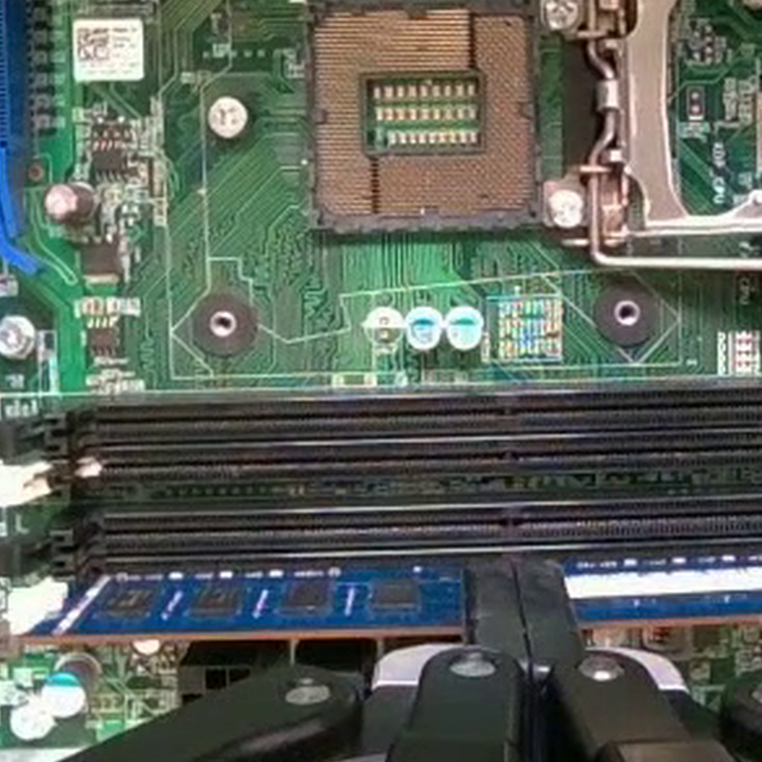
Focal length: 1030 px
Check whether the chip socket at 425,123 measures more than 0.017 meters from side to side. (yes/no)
yes

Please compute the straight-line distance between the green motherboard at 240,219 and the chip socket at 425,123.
From the green motherboard at 240,219 to the chip socket at 425,123 it is 0.038 meters.

